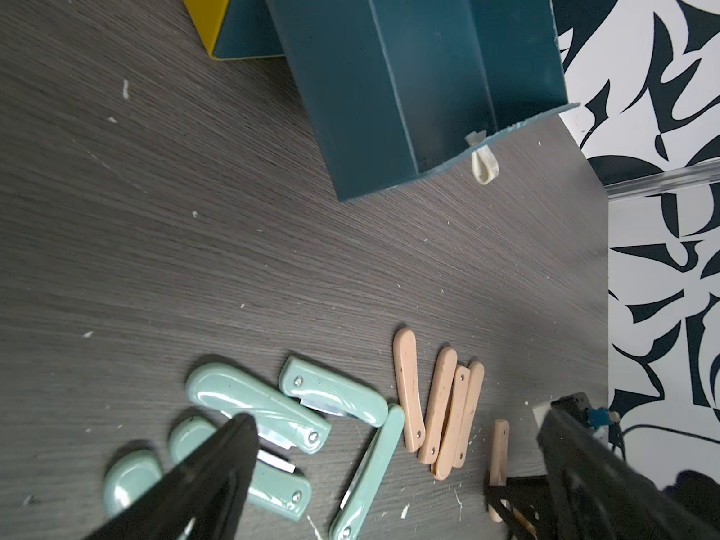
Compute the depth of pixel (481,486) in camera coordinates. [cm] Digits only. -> 33.3
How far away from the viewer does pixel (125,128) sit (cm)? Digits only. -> 17.4
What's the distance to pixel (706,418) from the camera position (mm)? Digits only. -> 527
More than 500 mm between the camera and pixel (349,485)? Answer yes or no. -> no
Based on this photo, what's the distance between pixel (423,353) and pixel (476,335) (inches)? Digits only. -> 3.6
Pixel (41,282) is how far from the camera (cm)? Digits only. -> 15.5
